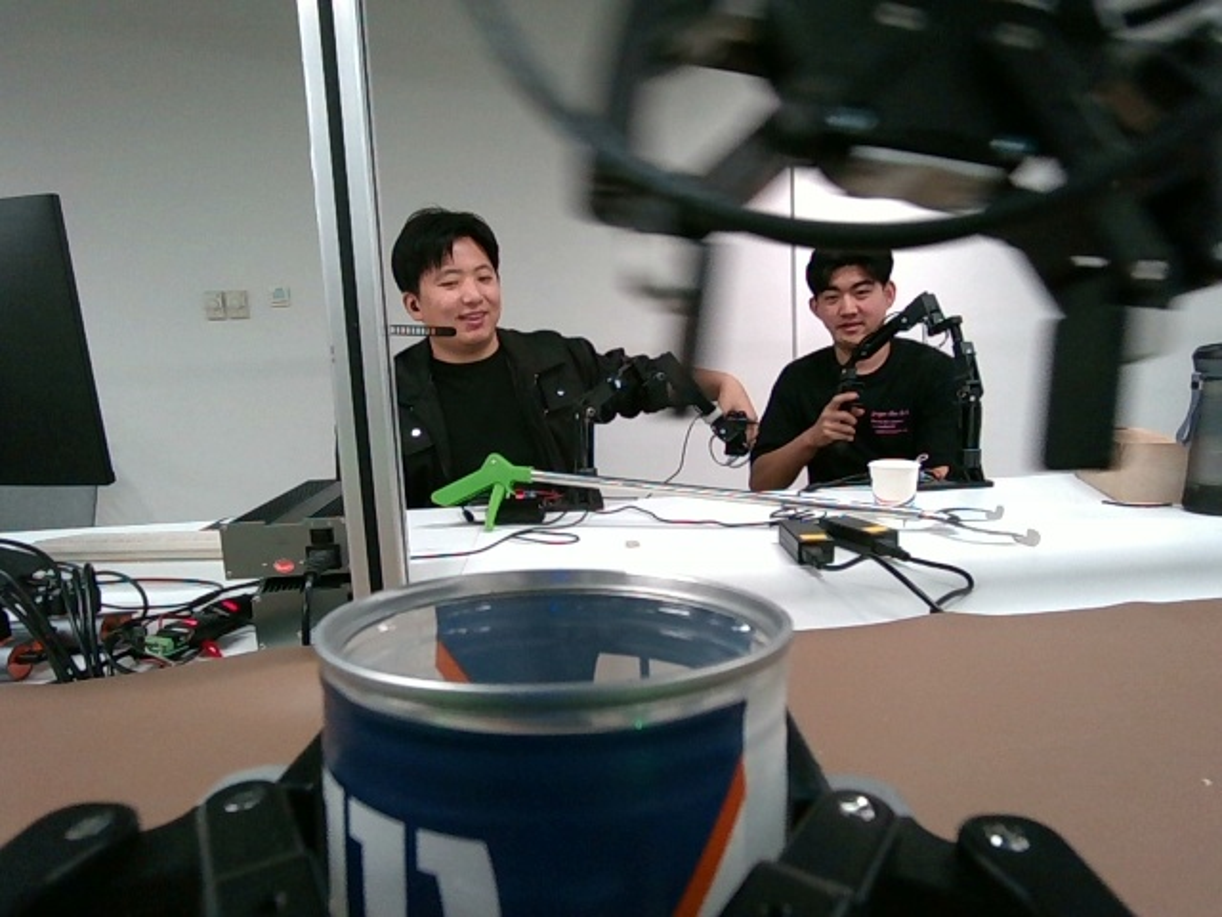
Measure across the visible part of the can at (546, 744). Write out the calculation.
Physical span ≈ 6.7 cm
Endpoints: (323, 744), (783, 744)
Span in pixels = 783 − 323 = 460 px
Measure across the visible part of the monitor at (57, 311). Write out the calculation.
Physical span ≈ 31.6 cm
Endpoints: (57, 197), (57, 484)
Span in pixels = 484 − 197 = 287 px
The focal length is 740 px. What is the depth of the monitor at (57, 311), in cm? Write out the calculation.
Depth = focal length × physical span / span in pixels = 740 × 31.6 / 287 = 81.5 cm
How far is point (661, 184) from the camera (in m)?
0.201
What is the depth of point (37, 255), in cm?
78.4
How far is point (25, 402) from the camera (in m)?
0.826
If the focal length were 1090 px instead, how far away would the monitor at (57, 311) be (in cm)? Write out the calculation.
Depth = focal length × physical span / span in pixels = 1090 × 31.6 / 287 = 120.0 cm
